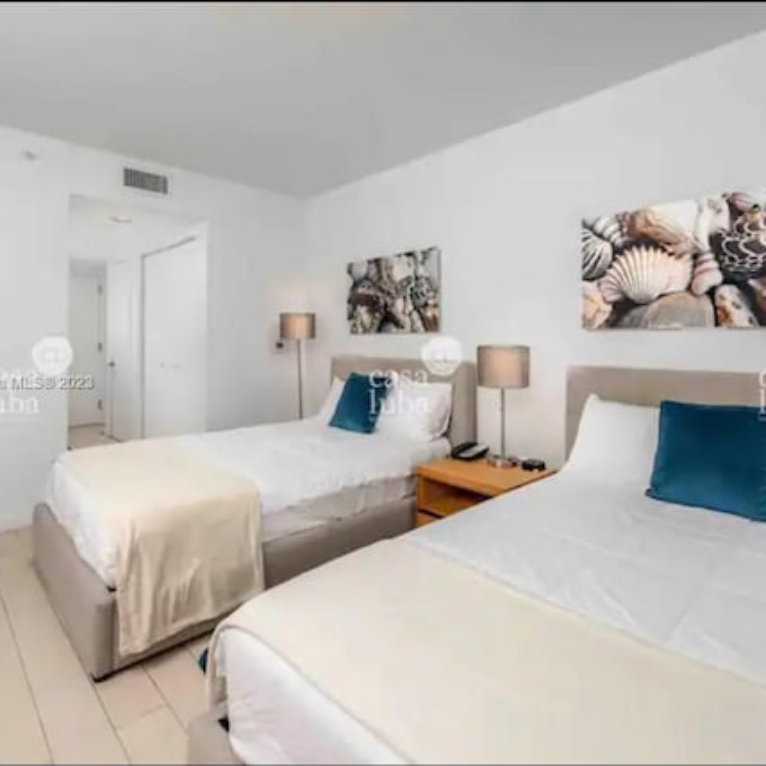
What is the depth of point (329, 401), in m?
3.66
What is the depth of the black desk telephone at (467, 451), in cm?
292.4
